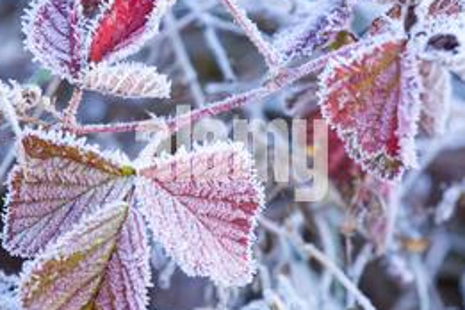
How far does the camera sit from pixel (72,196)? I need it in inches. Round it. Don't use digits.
Twelve inches.
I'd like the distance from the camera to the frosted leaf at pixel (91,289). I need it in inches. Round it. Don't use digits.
Eleven inches.
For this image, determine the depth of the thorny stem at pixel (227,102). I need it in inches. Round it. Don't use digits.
Twelve inches.
